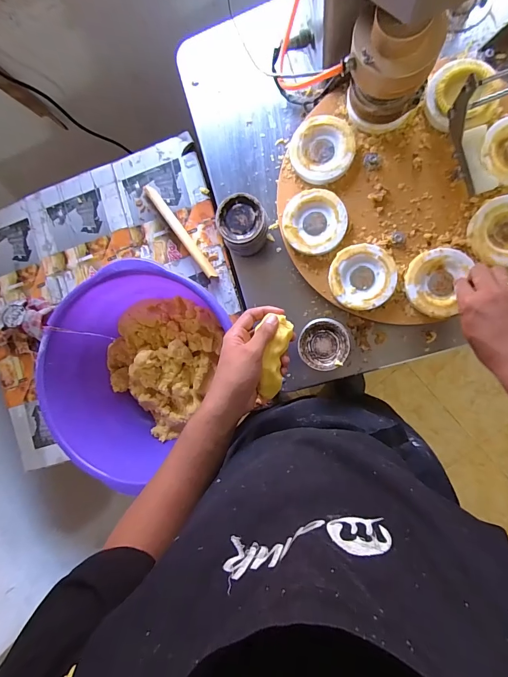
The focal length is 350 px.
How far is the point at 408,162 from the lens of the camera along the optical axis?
21.00 inches

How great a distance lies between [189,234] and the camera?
0.699m

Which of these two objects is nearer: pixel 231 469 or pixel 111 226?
pixel 231 469

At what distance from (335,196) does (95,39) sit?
72.6cm

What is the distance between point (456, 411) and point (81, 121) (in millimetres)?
1541

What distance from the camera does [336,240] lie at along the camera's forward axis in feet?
1.765

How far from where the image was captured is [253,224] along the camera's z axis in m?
0.538

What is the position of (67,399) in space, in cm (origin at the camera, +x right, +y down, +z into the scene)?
(-34.0, 11.2, 63.2)

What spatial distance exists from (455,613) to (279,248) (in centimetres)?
53.2

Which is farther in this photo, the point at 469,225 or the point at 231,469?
the point at 469,225

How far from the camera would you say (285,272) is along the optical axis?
618 millimetres

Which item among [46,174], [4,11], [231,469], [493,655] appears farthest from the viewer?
[46,174]

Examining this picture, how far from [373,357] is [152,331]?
0.398 metres

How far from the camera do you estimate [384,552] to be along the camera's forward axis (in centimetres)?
21.7

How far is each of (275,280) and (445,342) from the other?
1.011ft

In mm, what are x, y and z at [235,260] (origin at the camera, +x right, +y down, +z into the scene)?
(-34, -141, 626)

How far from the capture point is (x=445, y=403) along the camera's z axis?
129.7 centimetres

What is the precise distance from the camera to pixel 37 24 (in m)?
0.749

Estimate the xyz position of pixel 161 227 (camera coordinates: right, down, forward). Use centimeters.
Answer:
(-18.8, -22.5, 70.4)

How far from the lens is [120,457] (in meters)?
0.719

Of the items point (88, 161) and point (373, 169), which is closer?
point (373, 169)

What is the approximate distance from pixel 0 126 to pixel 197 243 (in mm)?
910

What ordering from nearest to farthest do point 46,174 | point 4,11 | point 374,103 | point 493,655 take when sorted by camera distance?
point 493,655, point 374,103, point 4,11, point 46,174
